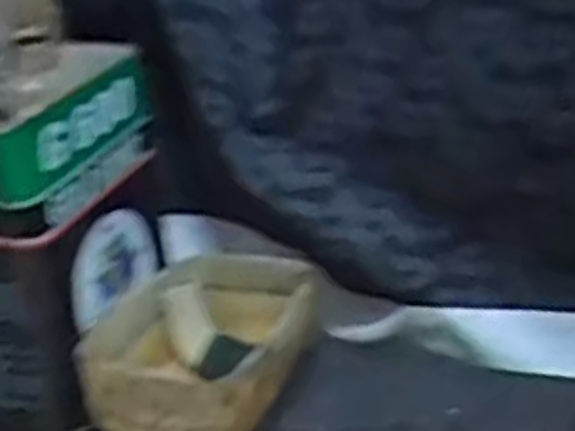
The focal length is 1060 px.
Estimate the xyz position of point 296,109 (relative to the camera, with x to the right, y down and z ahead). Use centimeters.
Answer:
(0.9, -10.0, 99.8)

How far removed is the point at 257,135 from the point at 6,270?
34.4cm

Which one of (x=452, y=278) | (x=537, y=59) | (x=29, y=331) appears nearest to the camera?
(x=29, y=331)

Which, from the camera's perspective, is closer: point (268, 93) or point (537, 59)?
point (537, 59)

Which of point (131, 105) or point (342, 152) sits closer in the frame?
point (131, 105)

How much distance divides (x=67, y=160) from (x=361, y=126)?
1.090 ft

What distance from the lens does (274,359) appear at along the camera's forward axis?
72.4 centimetres

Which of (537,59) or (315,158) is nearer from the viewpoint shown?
(537,59)

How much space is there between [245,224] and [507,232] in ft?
0.84

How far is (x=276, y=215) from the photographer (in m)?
1.01

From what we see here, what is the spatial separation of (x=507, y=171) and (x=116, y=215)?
342 millimetres

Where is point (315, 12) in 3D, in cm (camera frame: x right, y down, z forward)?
(2.6, -18.3, 95.5)

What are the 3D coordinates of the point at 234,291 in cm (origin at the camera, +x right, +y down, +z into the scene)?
(-4.2, 6.0, 84.1)

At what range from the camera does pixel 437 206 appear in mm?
950

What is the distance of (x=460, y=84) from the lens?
96.3cm

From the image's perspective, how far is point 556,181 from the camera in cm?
89.4

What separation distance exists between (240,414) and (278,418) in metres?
0.09

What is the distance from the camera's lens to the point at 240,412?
68.3cm

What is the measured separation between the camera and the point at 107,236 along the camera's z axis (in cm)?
77.0

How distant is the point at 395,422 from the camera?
2.481ft

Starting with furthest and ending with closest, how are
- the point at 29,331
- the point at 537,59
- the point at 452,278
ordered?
the point at 452,278 > the point at 537,59 > the point at 29,331

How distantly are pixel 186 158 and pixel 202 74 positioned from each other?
0.09 metres

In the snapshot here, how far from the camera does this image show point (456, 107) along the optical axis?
0.92m
